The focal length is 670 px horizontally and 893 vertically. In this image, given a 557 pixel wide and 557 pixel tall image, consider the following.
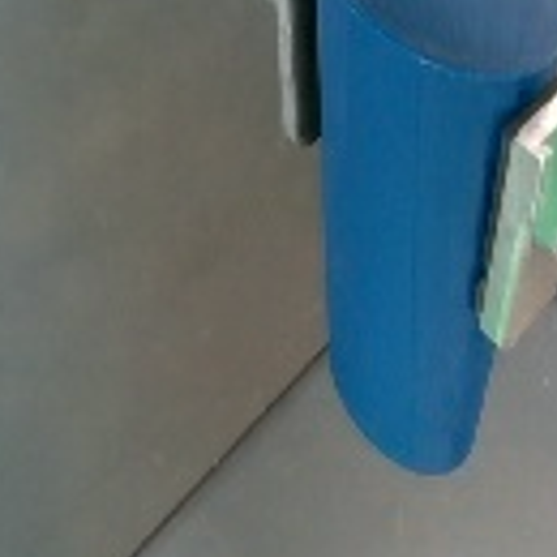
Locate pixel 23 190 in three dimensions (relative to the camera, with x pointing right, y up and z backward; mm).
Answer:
(-117, 30, -331)

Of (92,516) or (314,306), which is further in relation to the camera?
(314,306)

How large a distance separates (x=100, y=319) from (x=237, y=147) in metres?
0.102

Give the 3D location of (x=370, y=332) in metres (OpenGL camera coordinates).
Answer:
(0.021, -0.009, -0.152)

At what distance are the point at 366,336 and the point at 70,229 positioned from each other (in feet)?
0.732

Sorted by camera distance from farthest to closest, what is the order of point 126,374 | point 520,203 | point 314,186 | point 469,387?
point 314,186
point 126,374
point 469,387
point 520,203

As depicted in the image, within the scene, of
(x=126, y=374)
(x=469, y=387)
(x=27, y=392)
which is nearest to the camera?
(x=469, y=387)

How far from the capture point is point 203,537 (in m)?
0.372

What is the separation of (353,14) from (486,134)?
28 millimetres

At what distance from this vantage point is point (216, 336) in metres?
0.381

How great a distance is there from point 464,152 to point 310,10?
0.044 metres

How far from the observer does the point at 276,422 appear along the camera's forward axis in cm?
40.3

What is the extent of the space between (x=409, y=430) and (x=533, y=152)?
0.078m

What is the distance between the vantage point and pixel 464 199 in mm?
124

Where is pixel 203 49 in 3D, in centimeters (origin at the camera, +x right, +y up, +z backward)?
(-3.9, 9.2, -37.3)

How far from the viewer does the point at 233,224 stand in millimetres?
385

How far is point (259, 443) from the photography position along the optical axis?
0.397m

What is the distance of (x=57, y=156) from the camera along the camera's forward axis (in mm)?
338

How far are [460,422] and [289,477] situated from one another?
0.228 metres

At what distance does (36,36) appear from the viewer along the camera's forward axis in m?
0.332

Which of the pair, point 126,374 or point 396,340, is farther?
point 126,374

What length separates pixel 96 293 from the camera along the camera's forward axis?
13.70 inches

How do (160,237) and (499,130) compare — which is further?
(160,237)
